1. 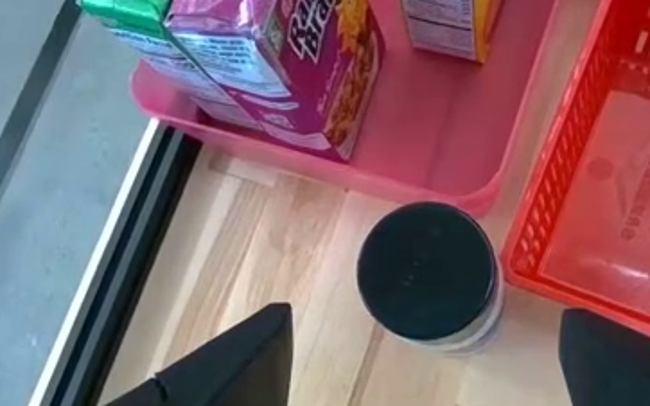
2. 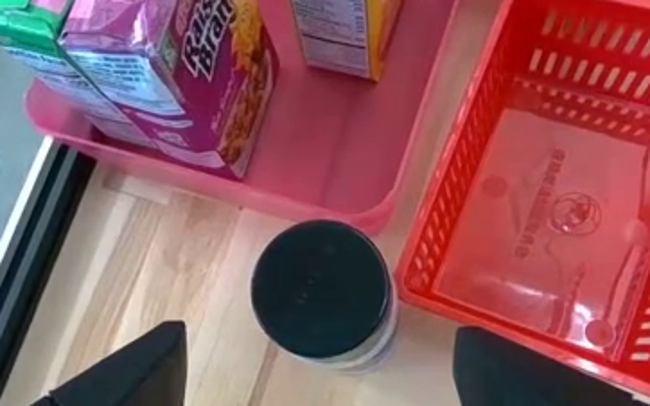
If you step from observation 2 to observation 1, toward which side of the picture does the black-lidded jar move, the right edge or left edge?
Right edge.
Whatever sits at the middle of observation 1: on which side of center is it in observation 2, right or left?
Left.
